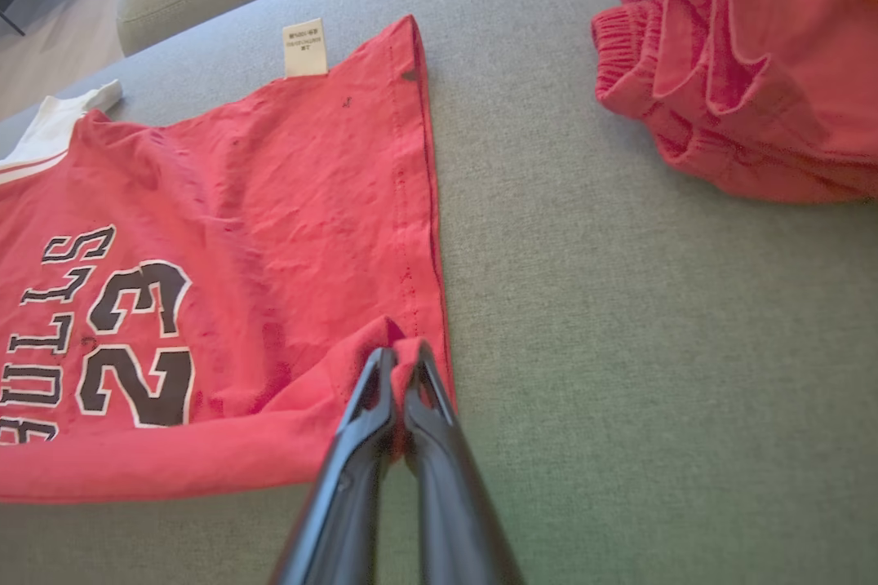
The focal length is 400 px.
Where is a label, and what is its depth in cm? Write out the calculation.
Pixel: (303, 47)
Edge pixels: (284, 50), (325, 45)
Apparent span = sqrt((325 - 284)**2 + (50 - 45)**2) = 41 px
Actual span ~ 2.5 cm
Distance = focal length * actual span / apparent span = 400 * 2.5 / 41 = 24.4 cm
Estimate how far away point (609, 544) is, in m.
0.146
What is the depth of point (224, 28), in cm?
33.0
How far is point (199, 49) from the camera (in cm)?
32.5
